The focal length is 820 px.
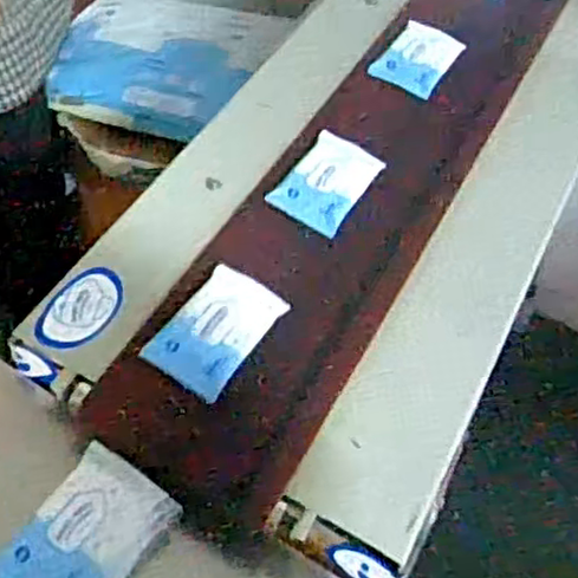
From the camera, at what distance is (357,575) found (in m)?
0.805

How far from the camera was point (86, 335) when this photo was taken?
0.853m

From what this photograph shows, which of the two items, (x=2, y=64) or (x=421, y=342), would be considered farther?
(x=2, y=64)

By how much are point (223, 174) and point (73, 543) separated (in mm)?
474

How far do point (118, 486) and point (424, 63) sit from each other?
78.2 cm

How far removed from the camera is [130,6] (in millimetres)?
1781

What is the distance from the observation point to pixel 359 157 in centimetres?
109.2

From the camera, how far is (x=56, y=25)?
1.524 m

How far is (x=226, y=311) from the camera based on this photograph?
2.813ft

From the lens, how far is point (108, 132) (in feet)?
4.966

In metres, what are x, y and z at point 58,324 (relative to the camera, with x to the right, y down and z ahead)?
(-0.240, 0.036, 0.851)

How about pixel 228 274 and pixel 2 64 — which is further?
pixel 2 64

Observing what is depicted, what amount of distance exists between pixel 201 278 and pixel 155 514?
25.3cm

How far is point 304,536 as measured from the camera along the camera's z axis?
0.774 m

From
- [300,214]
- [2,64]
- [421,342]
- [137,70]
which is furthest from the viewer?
[137,70]

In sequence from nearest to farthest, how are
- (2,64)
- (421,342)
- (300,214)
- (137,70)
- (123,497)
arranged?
(123,497)
(421,342)
(300,214)
(2,64)
(137,70)

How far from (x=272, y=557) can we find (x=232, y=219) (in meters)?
0.391

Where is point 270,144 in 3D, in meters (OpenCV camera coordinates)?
(-0.025, -0.188, 1.056)

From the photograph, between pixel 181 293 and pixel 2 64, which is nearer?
pixel 181 293

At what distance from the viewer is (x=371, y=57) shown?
1.269 meters

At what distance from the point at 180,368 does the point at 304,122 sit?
1.448ft

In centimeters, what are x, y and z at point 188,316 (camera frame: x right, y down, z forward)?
(-10.7, 2.8, 87.4)

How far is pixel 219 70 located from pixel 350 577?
40.87 inches
